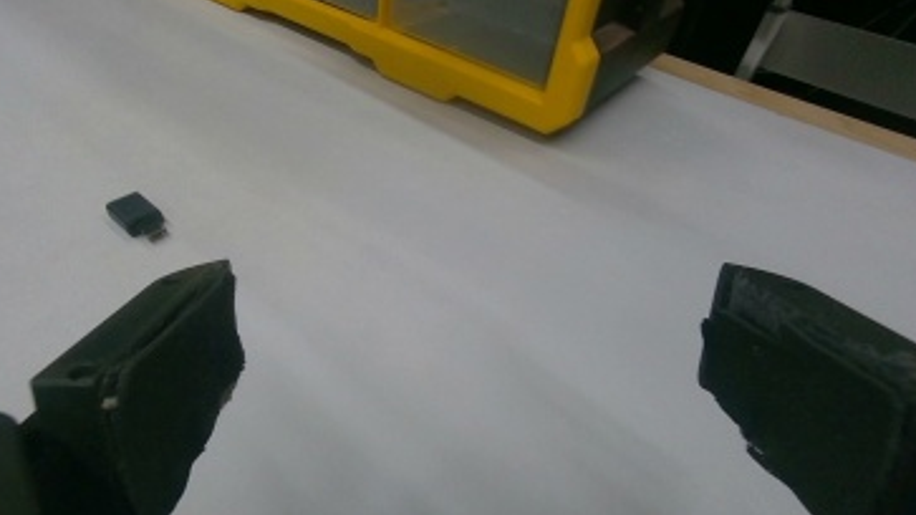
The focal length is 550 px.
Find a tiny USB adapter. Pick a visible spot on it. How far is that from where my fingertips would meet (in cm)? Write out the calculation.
Where the fingertips would meet: pixel (456, 291), depth ≈ 11.2 cm
Tiny USB adapter: pixel (137, 215), depth ≈ 21.7 cm
Ahead = object depth - fingertip depth = 21.7 - 11.2 = 10.5 cm
Right of the fingertips ≈ -11.8 cm
Down from the fingertips ≈ -2.4 cm
Total distance = √(ahead² + right² + down²) = √(10.5² + (-11.8)² + (-2.4)²) = 16.0 cm
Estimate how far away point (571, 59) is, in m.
0.26
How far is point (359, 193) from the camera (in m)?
0.25
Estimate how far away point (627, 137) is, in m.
0.32
